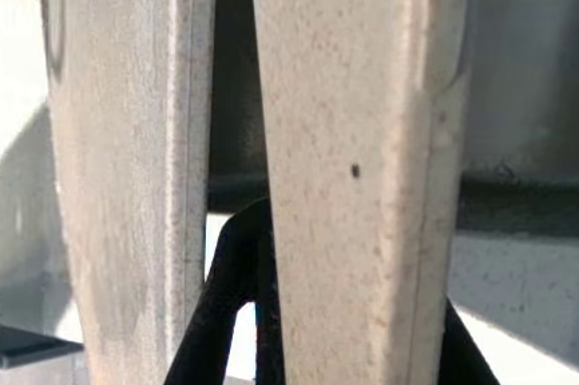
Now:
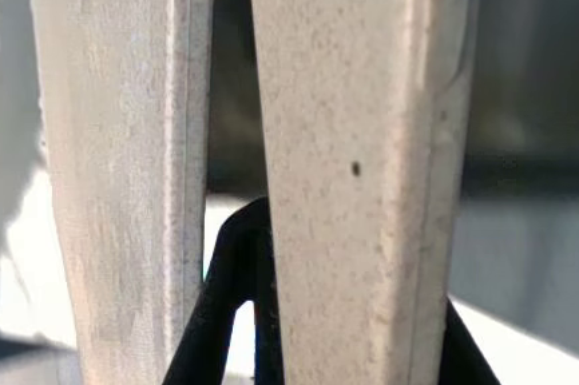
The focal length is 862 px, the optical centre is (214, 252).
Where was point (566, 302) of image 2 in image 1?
out of view
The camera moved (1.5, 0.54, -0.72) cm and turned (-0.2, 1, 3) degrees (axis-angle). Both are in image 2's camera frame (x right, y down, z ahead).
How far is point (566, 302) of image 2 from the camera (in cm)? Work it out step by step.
Match in image 1: out of view, so can't triangulate
Depth by eye: about 39.0 cm
